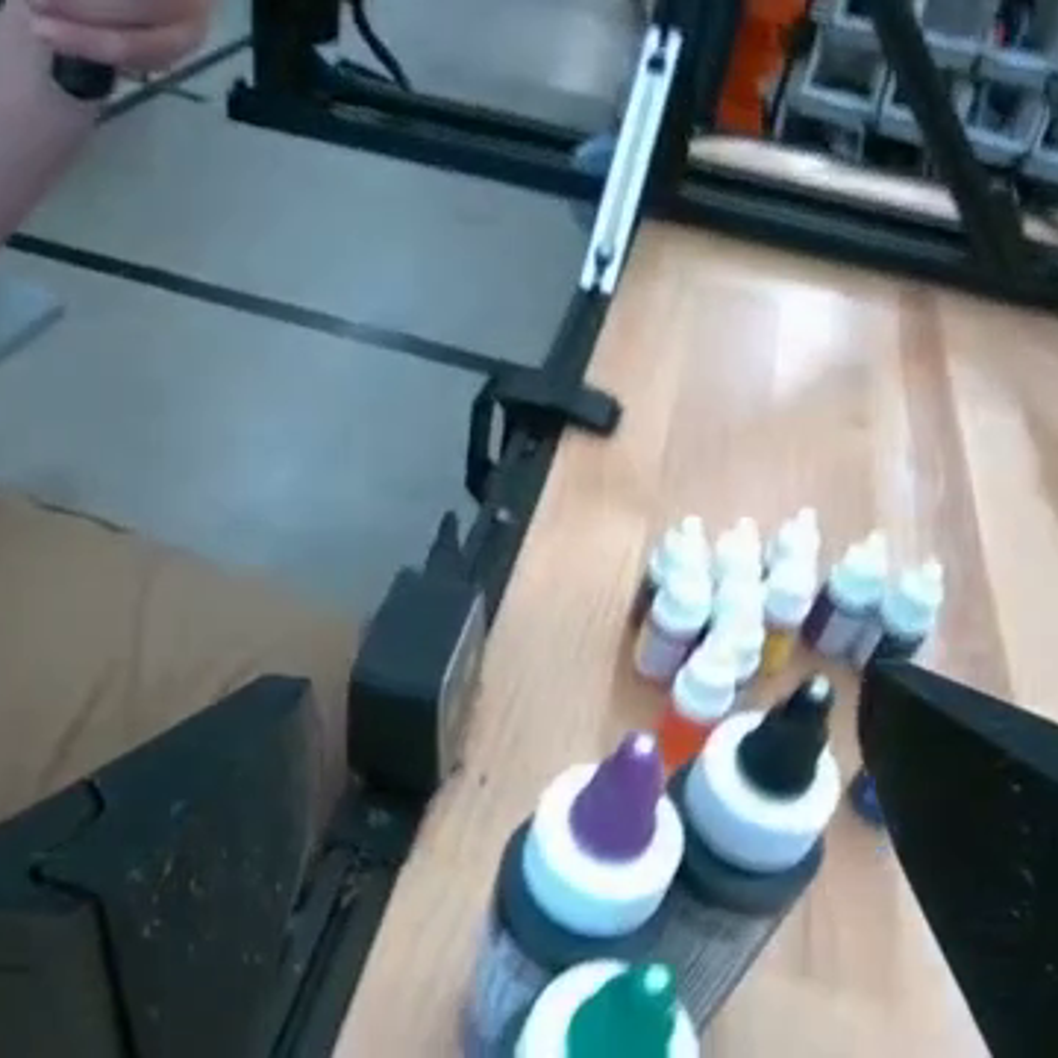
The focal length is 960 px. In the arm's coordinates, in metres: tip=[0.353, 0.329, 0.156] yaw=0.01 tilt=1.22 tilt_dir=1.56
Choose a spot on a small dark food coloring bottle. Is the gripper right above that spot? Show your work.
Small dark food coloring bottle: at (756, 792)
Spot straight below the gripper: (538, 964)
Gap right in the picture: about 0.042 m
Gap up in the picture: about 0.034 m
Picture right, in the arm's axes = (cos(yaw), sin(yaw)) = (cos(0.01), sin(0.01)) = (1.000, 0.010)
Picture up, in the arm's axes = (-sin(yaw), cos(yaw)) = (-0.010, 1.000)
Move = gap right * picture right + gap up * picture up = 0.042 * (1.000, 0.010) + 0.034 * (-0.010, 1.000) = (0.042, 0.034) m
Goal = tip + move = (0.353, 0.329) + (0.042, 0.034) = (0.395, 0.363) m
Length of the move = sqrt(0.042^2 + 0.034^2) = 0.054 m
Lined up (within 0.02 m)? 0.054 >= 0.02, so no
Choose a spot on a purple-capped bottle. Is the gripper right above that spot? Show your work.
Purple-capped bottle: at (595, 853)
Spot straight below the gripper: (538, 964)
Gap right in the picture: about 0.010 m
Gap up in the picture: about 0.018 m
Picture right, in the arm's axes = (cos(yaw), sin(yaw)) = (cos(0.01), sin(0.01)) = (1.000, 0.010)
Picture up, in the arm's axes = (-sin(yaw), cos(yaw)) = (-0.010, 1.000)
Move = gap right * picture right + gap up * picture up = 0.010 * (1.000, 0.010) + 0.018 * (-0.010, 1.000) = (0.010, 0.018) m
Goal = tip + move = (0.353, 0.329) + (0.010, 0.018) = (0.363, 0.347) m
Length of the move = sqrt(0.010^2 + 0.018^2) = 0.021 m
Lined up (within 0.02 m)? 0.021 >= 0.02, so no
